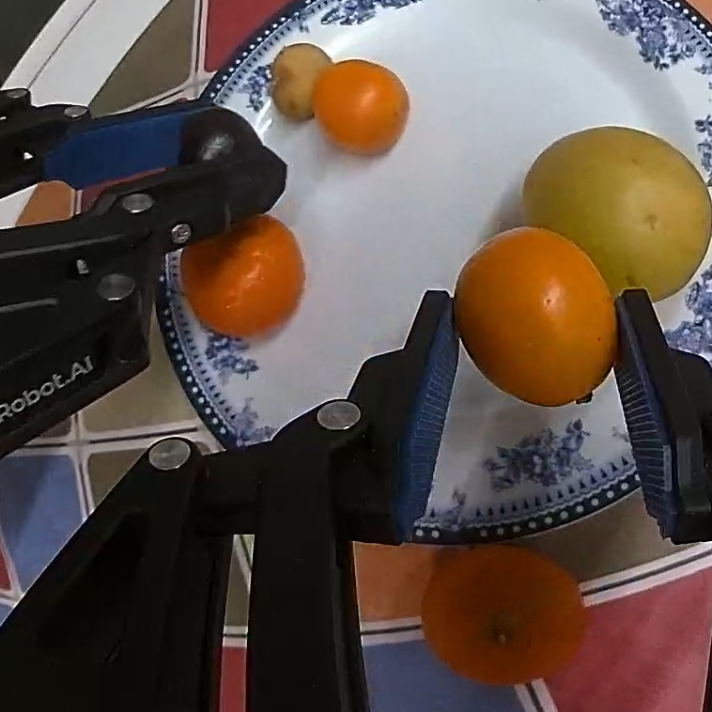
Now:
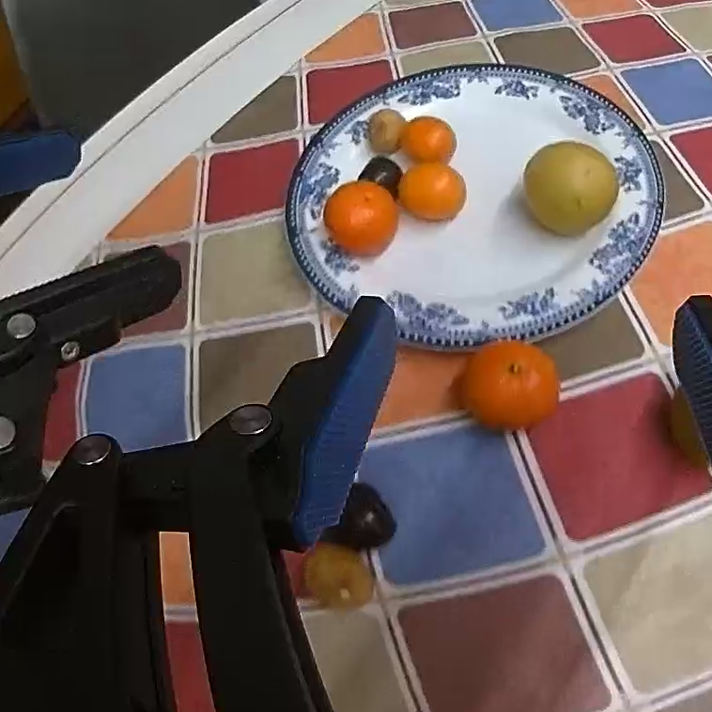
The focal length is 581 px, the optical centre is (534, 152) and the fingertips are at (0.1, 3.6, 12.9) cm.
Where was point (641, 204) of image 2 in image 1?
out of view
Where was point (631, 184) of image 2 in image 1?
out of view
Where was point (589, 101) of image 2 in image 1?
[645, 1]
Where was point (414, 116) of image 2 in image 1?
[342, 54]
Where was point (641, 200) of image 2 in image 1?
out of view
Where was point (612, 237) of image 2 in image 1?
[695, 306]
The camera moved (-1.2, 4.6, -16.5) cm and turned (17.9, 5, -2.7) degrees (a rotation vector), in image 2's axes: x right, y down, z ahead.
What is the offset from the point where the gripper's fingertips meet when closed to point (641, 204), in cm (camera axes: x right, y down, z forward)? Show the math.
Match in image 1: out of view, so can't triangulate
Depth ≈ 31.6 cm
Right of the camera = (x − centre x) × depth / focal length = (641 − 534) × 31.6 / 581 = 5.8 cm
Down from the camera = (y − centre y) × depth / focal length = (204 − 152) × 31.6 / 581 = 2.8 cm
Offset = (right, down, depth) − fingertips = (5.8, 2.8, 31.6) − (0.1, 3.6, 12.9) = (5.7, -0.8, 18.7) cm
If I closed now, would that point be between the fingertips? no
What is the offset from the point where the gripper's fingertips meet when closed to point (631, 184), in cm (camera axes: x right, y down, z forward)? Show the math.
Match in image 1: out of view, so can't triangulate
Depth ≈ 32.8 cm
Right of the camera = (x − centre x) × depth / focal length = (631 − 534) × 32.8 / 581 = 5.5 cm
Down from the camera = (y − centre y) × depth / focal length = (184 − 152) × 32.8 / 581 = 1.8 cm
Offset = (right, down, depth) − fingertips = (5.5, 1.8, 32.8) − (0.1, 3.6, 12.9) = (5.4, -1.8, 19.9) cm
If I closed now, would that point be between the fingertips? no
